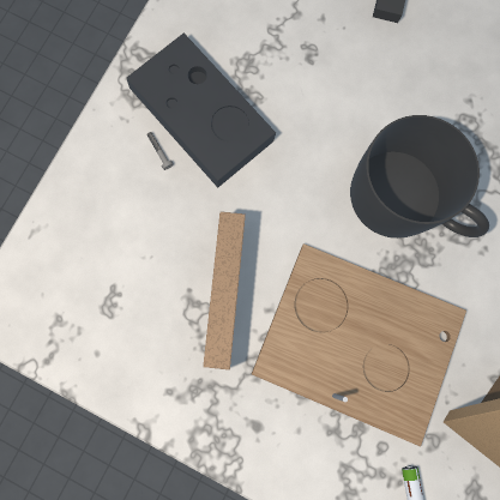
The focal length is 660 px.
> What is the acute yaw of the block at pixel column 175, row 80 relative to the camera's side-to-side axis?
49 deg.
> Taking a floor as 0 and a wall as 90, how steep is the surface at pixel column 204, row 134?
1 deg.
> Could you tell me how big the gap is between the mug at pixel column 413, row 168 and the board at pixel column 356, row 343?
3.7 cm.
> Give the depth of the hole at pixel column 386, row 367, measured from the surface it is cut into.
0.5 cm.
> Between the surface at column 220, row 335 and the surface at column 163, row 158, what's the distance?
18.7 cm.
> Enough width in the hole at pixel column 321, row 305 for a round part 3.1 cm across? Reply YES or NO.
YES.
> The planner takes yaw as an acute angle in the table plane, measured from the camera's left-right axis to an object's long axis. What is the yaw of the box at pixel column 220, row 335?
84 deg.
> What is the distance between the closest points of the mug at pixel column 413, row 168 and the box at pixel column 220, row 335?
10.5 cm.
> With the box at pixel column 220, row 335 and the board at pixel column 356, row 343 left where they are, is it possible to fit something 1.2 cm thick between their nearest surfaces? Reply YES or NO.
YES.
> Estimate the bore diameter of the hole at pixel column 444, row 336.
1.0 cm.
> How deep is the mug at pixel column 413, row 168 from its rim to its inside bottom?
8.8 cm.
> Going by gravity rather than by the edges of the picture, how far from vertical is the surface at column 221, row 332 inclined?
90 deg.
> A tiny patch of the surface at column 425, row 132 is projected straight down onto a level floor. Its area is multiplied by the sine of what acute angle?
1 deg.
